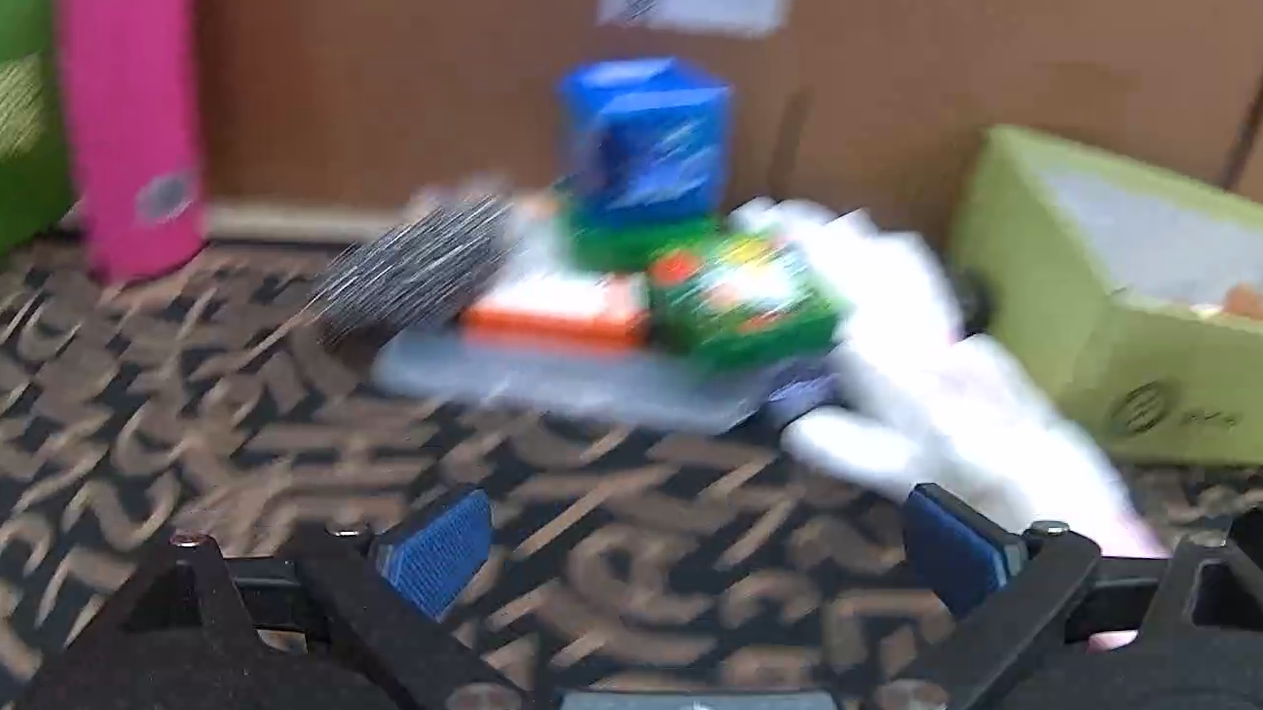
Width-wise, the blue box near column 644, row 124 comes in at 2.5 inches.
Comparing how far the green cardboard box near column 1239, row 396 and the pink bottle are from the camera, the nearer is the pink bottle.
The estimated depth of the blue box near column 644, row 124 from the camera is 10.5 inches.
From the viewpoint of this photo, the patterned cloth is 7.5 inches away.
